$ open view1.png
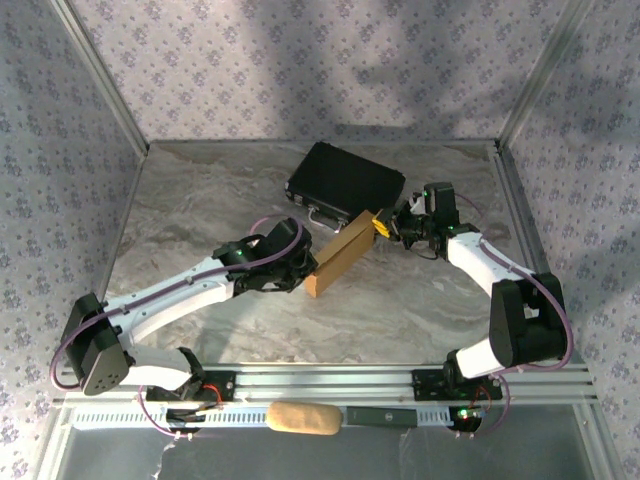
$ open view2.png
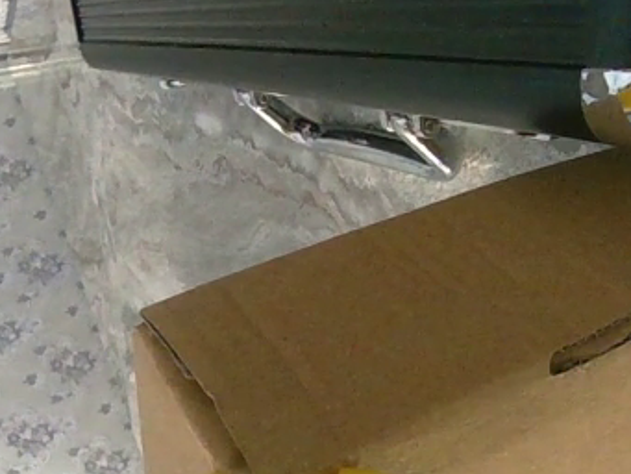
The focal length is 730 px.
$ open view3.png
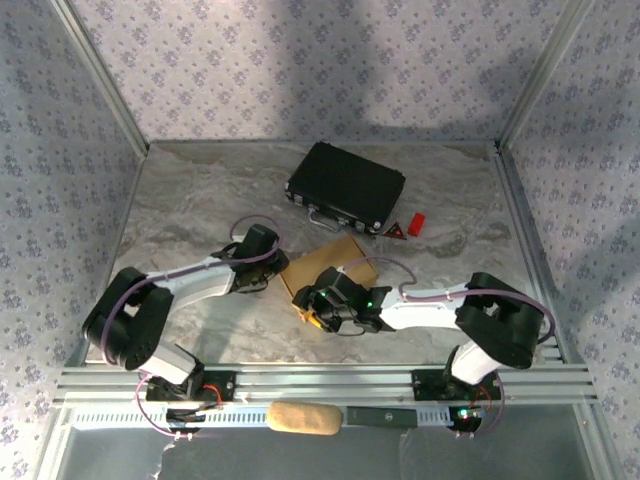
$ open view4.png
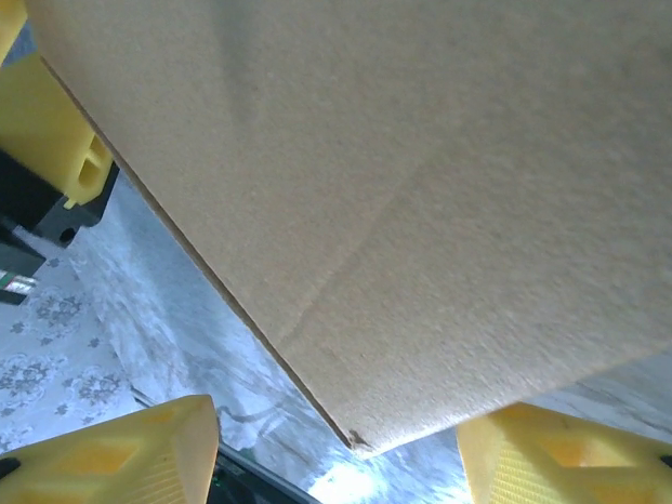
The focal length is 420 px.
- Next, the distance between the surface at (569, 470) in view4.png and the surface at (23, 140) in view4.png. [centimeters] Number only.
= 17.6
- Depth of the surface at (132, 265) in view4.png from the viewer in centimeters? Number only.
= 31.7
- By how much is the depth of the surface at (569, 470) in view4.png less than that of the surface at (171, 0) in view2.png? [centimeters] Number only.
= 18.5
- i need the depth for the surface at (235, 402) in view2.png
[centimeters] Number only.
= 9.1
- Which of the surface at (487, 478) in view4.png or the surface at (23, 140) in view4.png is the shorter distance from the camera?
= surface at (487, 478) in view4.png
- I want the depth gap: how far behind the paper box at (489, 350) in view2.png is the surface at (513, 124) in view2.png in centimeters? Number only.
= 3.6
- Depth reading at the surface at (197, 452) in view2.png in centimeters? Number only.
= 9.1
